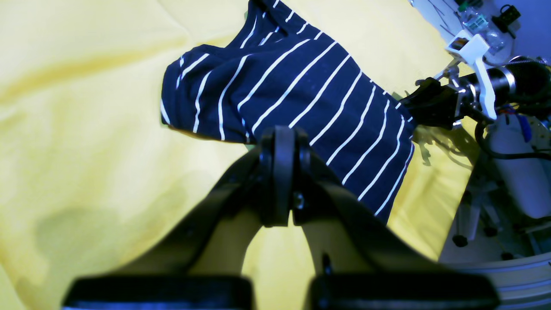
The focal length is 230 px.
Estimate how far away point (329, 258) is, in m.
0.075
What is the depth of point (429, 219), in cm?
31.8
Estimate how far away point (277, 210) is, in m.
0.102
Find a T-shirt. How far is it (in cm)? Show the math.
Pixel: (301, 99)
Edges: (192, 48), (413, 147)
Span in pixels = √((413 - 192)² + (147 - 48)²) = 242 px
Actual span ≈ 33.1 cm
Distance = focal length · actual span / span in pixels = 230 · 33.1 / 242 = 31.5 cm
